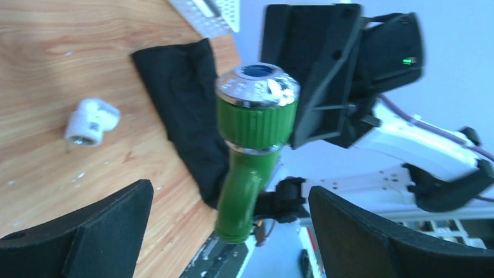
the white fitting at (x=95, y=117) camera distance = 0.310 m
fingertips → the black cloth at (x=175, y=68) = 0.398 m
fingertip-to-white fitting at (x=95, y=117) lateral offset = Left by 0.155 m
